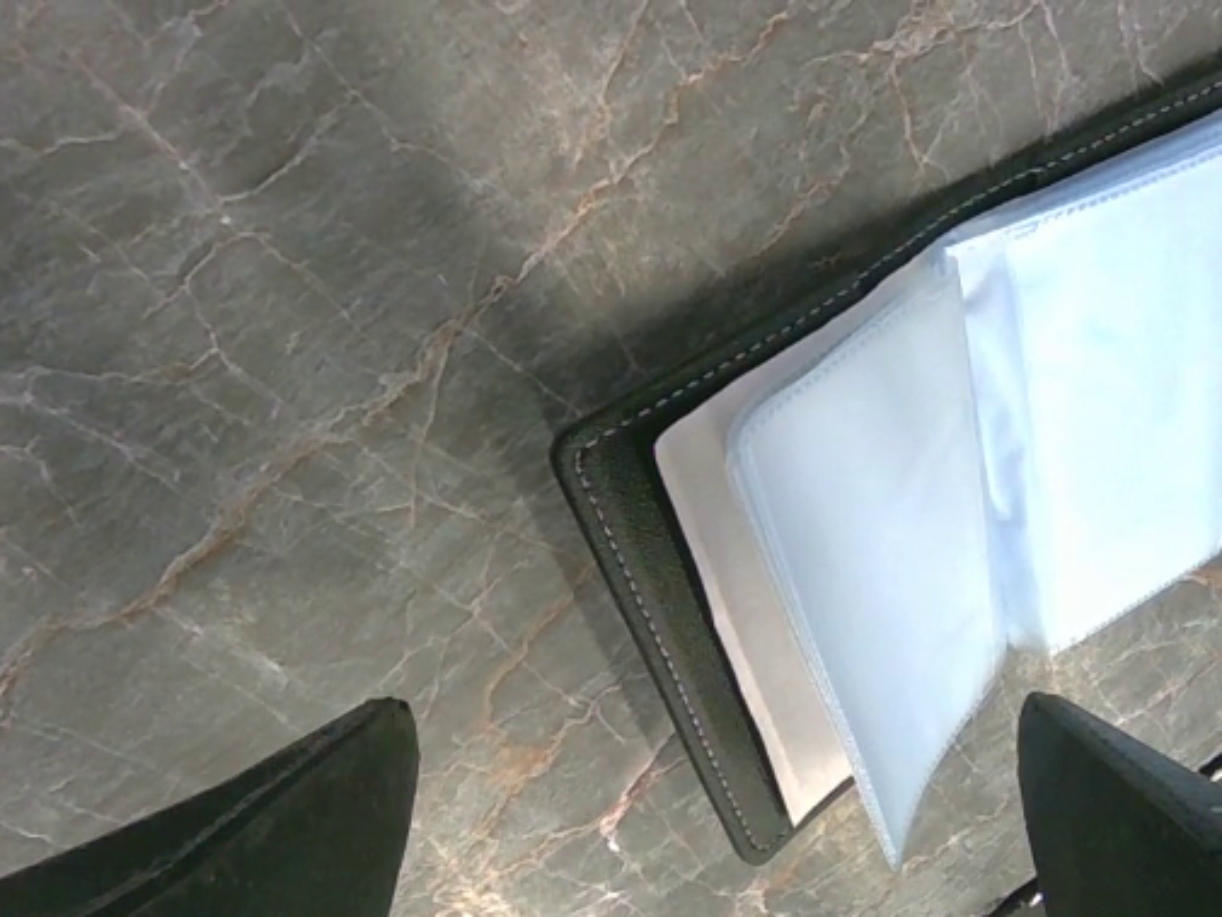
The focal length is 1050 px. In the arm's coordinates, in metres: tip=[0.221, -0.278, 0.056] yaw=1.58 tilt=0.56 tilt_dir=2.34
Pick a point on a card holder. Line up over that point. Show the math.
Card holder: at (862, 497)
Spot straight below the gripper: (642, 624)
Offset right in the image ≈ 0.039 m
Offset up in the image ≈ 0.016 m
Image right, in the arm's axes = (cos(yaw), sin(yaw)) = (cos(1.58), sin(1.58)) = (-0.009, 1.000)
Image up, in the arm's axes = (-sin(yaw), cos(yaw)) = (-1.000, -0.009)
Move = offset right × image right + offset up × image up = 0.039 × (-0.009, 1.000) + 0.016 × (-1.000, -0.009) = (-0.016, 0.039) m
Target = tip + move = (0.221, -0.278) + (-0.016, 0.039) = (0.205, -0.239) m
Distance to move = √((-0.016)² + 0.039²) = 0.042 m
Already lined up (within 0.02 m)? 0.042 ≥ 0.02, so no
